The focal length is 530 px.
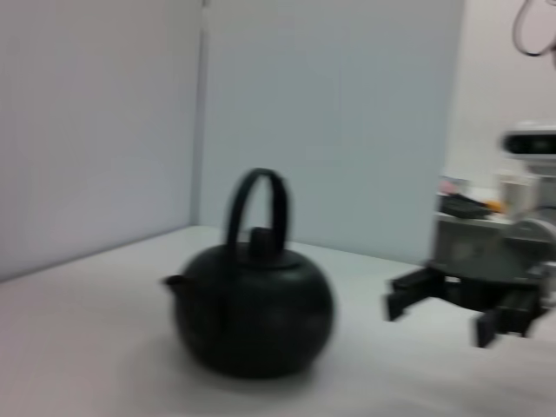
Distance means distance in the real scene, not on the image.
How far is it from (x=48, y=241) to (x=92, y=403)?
323mm

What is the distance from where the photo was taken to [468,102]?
6.493 ft

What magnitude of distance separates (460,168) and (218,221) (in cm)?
137.4

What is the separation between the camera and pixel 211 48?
0.880 metres

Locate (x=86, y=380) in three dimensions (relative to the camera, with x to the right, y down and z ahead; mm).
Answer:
(-134, 123, 385)

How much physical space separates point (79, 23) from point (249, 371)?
1.504 ft

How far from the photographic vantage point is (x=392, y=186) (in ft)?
2.677

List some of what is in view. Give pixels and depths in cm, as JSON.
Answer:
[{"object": "teapot", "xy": [253, 304], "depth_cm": 38.0}]

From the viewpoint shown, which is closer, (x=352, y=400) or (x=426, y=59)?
(x=352, y=400)

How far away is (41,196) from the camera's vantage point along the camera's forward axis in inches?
24.01

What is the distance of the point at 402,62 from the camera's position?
78.4 centimetres

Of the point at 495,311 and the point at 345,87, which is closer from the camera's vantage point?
the point at 495,311

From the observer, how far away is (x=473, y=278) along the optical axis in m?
0.366

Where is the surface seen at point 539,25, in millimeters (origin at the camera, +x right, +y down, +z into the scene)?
(933, -646, 1860)

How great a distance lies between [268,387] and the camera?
39.9 cm

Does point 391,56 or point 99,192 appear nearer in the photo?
point 99,192

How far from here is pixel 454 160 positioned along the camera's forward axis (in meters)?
2.025

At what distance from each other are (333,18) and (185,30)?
22.8 centimetres
